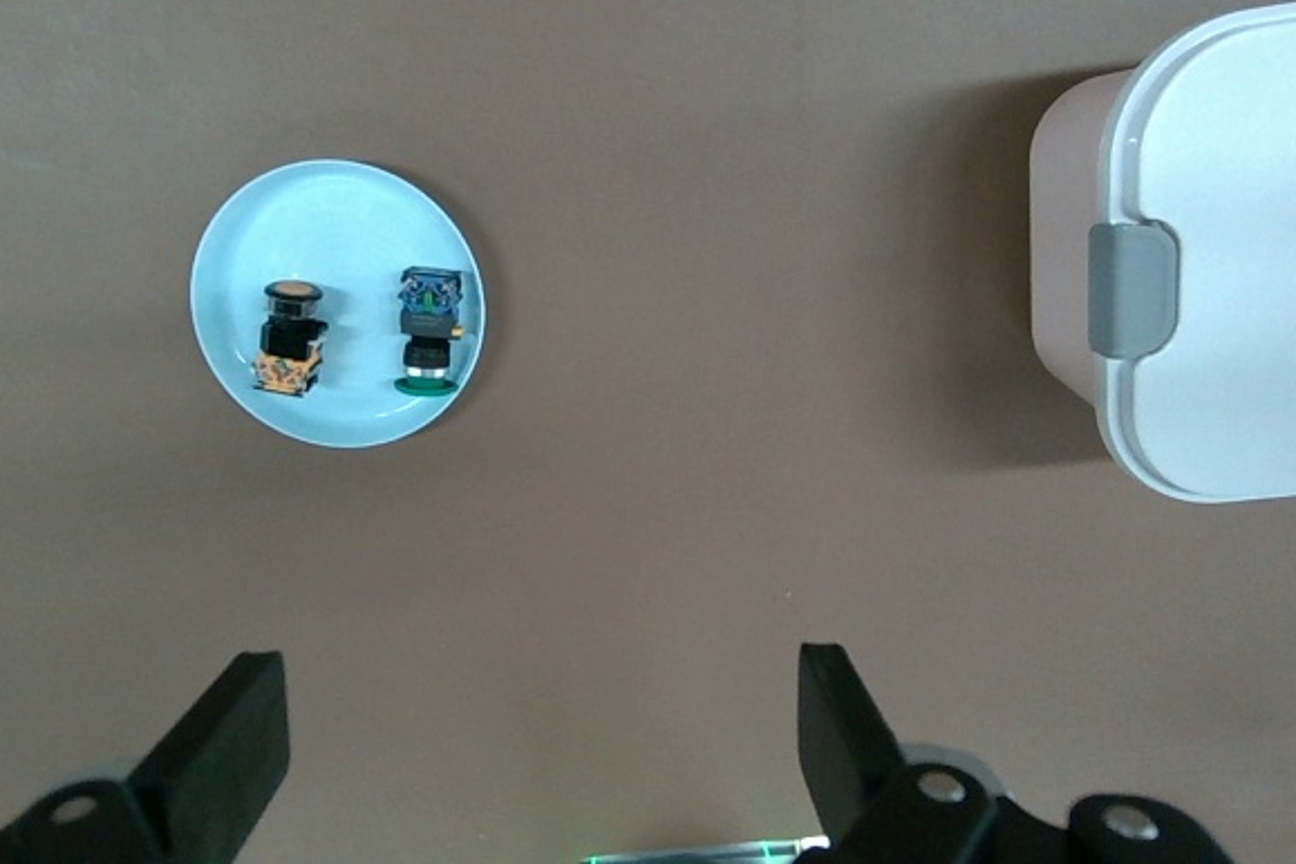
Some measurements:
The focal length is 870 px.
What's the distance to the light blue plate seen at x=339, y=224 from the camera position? ~546 millimetres
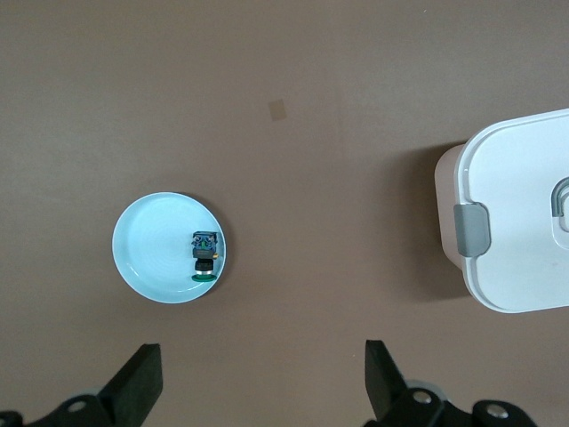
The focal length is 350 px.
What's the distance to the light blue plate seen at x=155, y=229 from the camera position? ~566 millimetres
